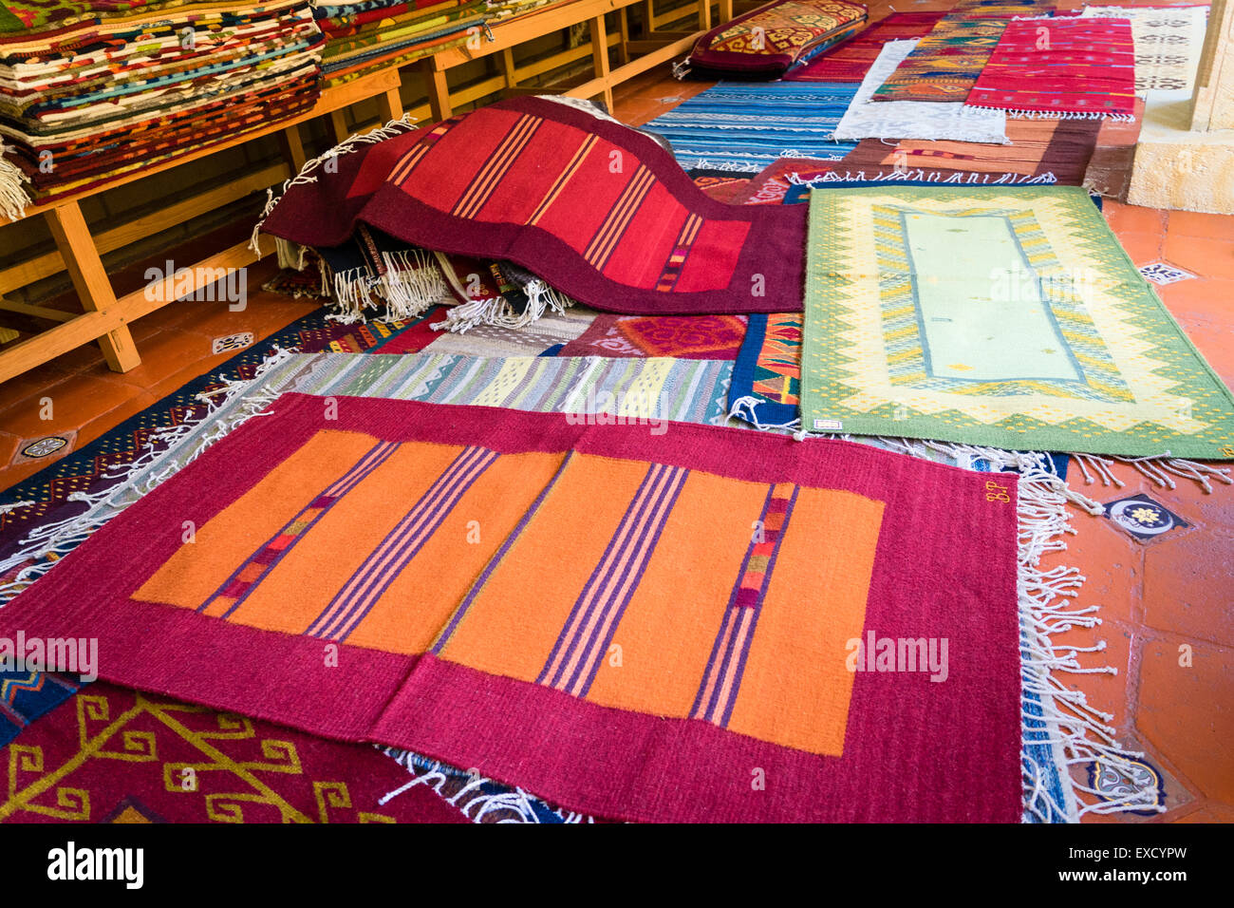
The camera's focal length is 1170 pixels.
- I want to know how far the blue striped rug located at column 757, row 123 is from the camera. Tell me briefly.
- The camera is 3.95 metres from the blue striped rug located at column 757, row 123.
- Grasp planning: width of the wooden table leg located at column 90, row 280? Tell me briefly.
- The wooden table leg located at column 90, row 280: about 0.08 metres.
- What's the depth to the wooden table leg located at column 90, row 280? Tell me briefly.
- Somewhere near 2.54 metres.
